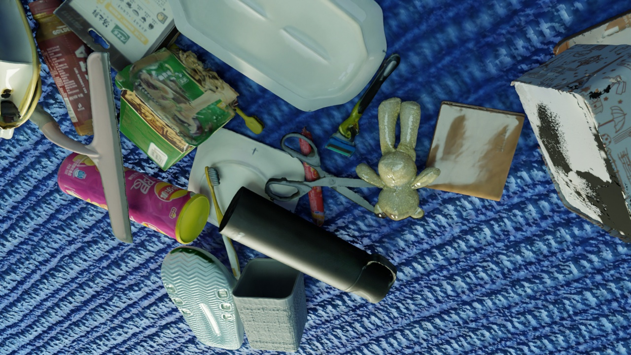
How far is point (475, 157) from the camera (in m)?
0.551
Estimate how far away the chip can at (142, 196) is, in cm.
64.1
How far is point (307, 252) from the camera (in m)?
0.575
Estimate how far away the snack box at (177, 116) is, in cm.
56.2
